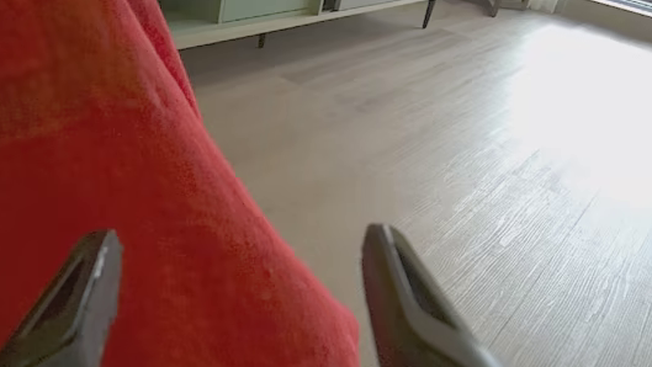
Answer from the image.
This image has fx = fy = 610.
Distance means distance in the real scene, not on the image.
Work out how far point (454, 205) is from point (483, 118). Use a full sentence. Answer: distance from point (454, 205) to point (483, 118) is roughly 1.9 ft
Compute the depth of point (600, 52) in camera coordinates. Use a full sentence. Answer: The photo places point (600, 52) at a depth of 9.7 ft.
Find out if point (330, 232) is farther than 2 ft from the camera Answer: yes
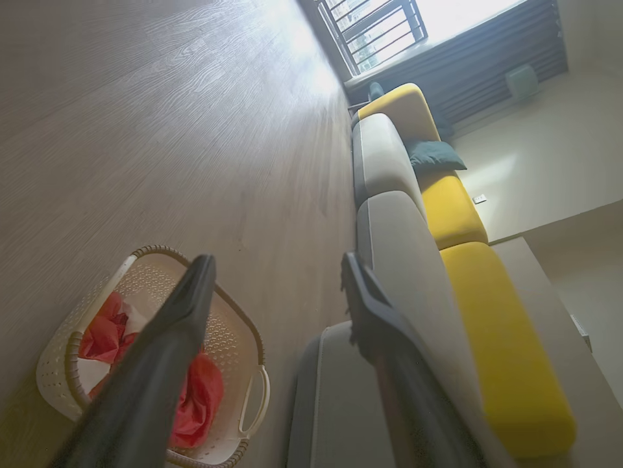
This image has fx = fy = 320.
Work out how far the basket at (59, 384) is from the clothing at (198, 396). Use a full sentence. Answer: distance from the basket at (59, 384) to the clothing at (198, 396) is roughly 0.6 ft
Compute the depth of the basket at (59, 384) in camera coordinates. Use a full sentence. Answer: The photo places the basket at (59, 384) at a depth of 1.0 ft.
Find out if the clothing at (198, 396) is farther than 3 ft from the camera Answer: no
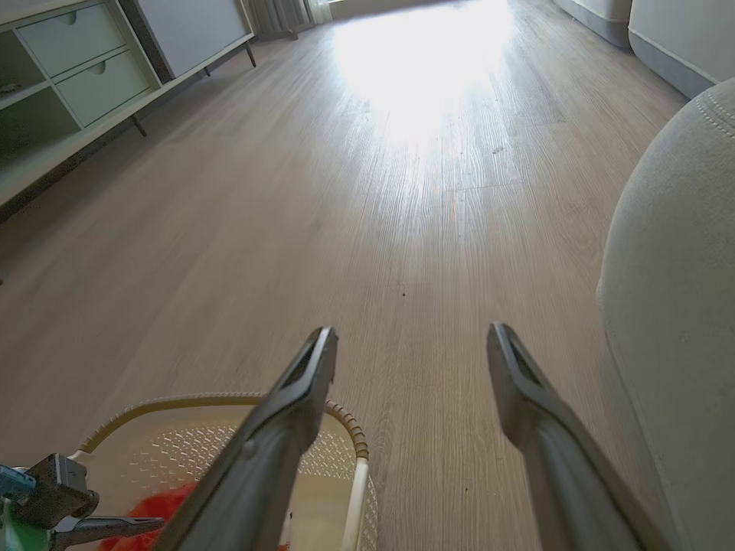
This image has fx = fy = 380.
Work out how far the low cabinet at (34, 100) is from the drawer cabinet at (72, 60). Use a full sentence. Answer: distance from the low cabinet at (34, 100) to the drawer cabinet at (72, 60) is roughly 0.6 ft
Compute the depth of the drawer cabinet at (72, 60) in camera coordinates. Use a full sentence. Answer: The photo places the drawer cabinet at (72, 60) at a depth of 4.1 ft.
Find out if the low cabinet at (34, 100) is farther than 6 ft from the camera Answer: no
